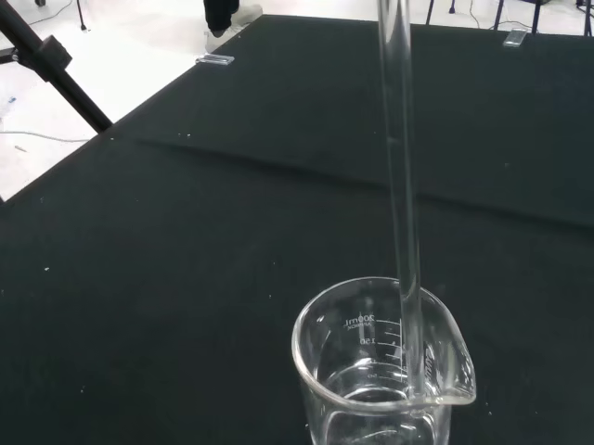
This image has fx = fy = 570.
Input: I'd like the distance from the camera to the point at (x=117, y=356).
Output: It's roughly 0.364 metres from the lens.
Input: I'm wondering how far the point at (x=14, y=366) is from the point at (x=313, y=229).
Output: Approximately 0.223 metres.
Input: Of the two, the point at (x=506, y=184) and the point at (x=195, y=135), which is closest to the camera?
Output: Closer: the point at (x=506, y=184)
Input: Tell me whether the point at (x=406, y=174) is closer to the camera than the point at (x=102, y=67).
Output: yes
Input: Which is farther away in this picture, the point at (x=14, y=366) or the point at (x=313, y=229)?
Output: The more distant is the point at (x=313, y=229).
